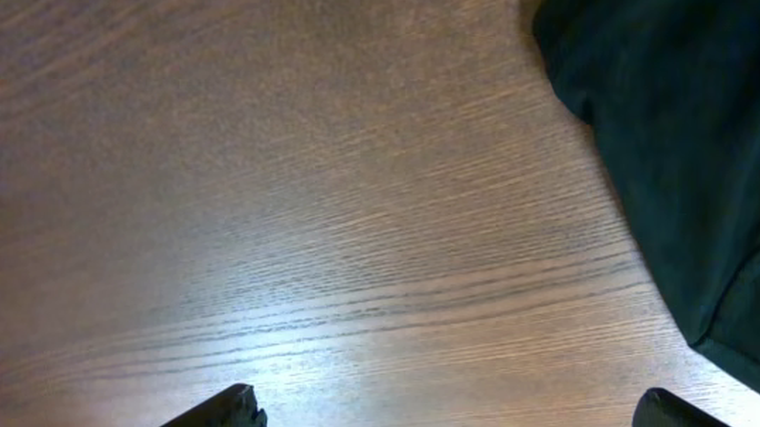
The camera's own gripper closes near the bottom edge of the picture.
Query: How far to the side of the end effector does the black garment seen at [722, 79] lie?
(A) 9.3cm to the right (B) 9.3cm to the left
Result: A
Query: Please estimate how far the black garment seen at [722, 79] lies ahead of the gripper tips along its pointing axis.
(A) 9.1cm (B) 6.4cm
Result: A
